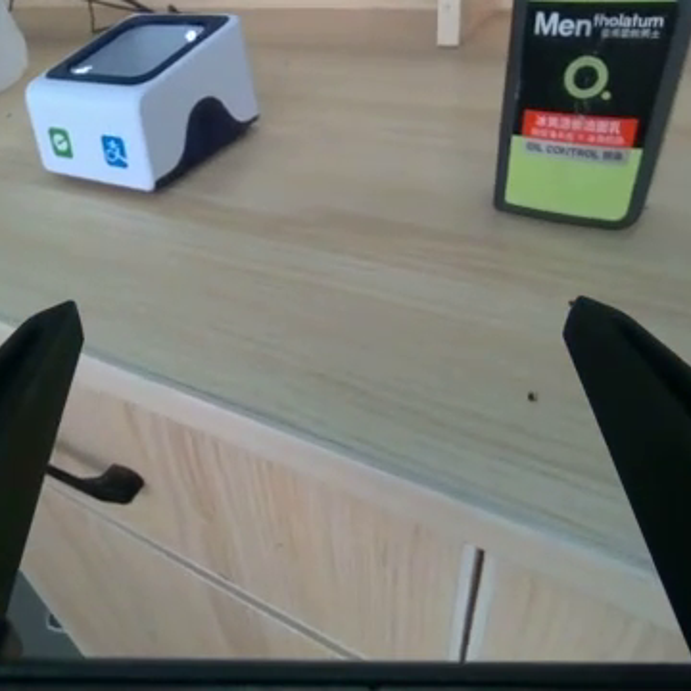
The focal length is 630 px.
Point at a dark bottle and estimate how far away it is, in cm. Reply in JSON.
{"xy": [594, 106], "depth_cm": 23.6}
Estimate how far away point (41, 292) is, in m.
0.278
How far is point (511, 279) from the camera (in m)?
0.244
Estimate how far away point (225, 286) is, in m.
0.262
